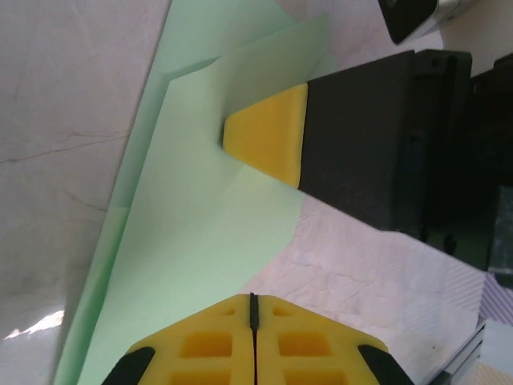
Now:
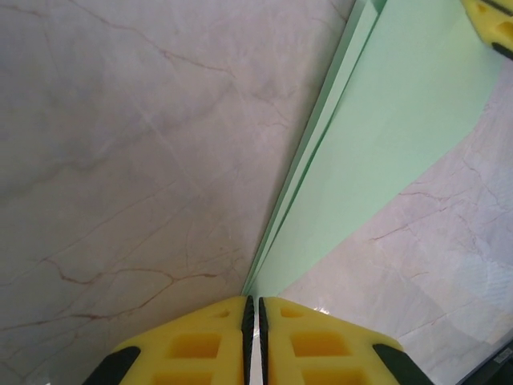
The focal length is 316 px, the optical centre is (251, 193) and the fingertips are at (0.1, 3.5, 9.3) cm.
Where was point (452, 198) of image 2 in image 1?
[292, 293]
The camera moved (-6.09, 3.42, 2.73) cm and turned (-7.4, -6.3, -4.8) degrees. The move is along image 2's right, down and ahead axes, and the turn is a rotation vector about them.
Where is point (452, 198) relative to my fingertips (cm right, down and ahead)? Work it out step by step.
Match in image 1: (292, 293)
Lens distortion: small
With the camera's turn undone = (292, 293) rotated by (7.4, 6.3, 4.8) degrees = (319, 256)
Parallax in x = 319 - 452 = -133 px
Pixels from centre = 319 - 251 = 68 px
Depth = (focal length * move right - pixels from centre * move ahead) / parallax = (316 * (-6.09) - 68 * 2.73) / (-133) = (-1924.44 - 185.64) / (-133) = -2110.08 / (-133) = 15.9 cm
Right of the camera = (x - centre x) * depth / focal length = (452 - 251) * 15.9 / 316 = 10.1 cm
Down from the camera = (y - centre y) * depth / focal length = (198 - 193) * 15.9 / 316 = 0.3 cm
Offset = (right, down, depth) - fingertips = (10.1, 0.3, 15.9) - (0.1, 3.5, 9.3) = (10.0, -3.2, 6.6) cm
Is that point where the fingertips would close? no
